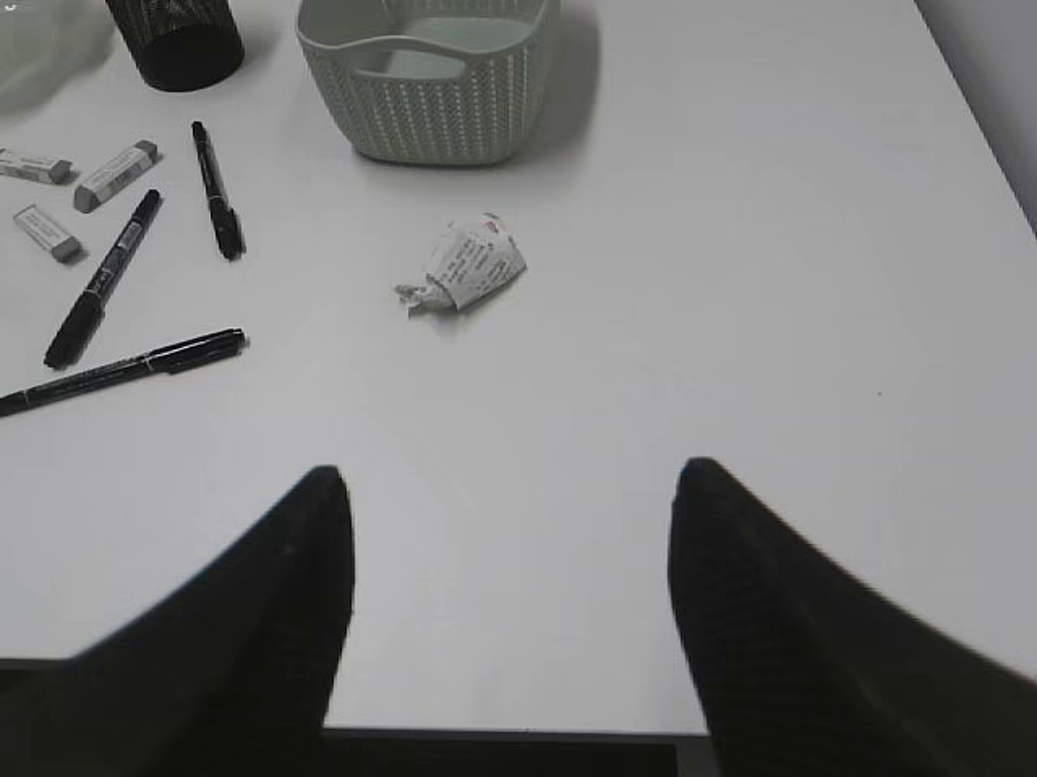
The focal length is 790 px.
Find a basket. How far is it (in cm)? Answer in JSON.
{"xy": [426, 81], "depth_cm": 45.4}
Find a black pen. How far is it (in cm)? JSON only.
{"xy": [224, 219], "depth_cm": 48.5}
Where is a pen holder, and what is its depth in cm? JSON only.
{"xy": [182, 41], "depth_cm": 56.3}
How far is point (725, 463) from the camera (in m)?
0.37
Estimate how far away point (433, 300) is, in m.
0.43
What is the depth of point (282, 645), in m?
0.09
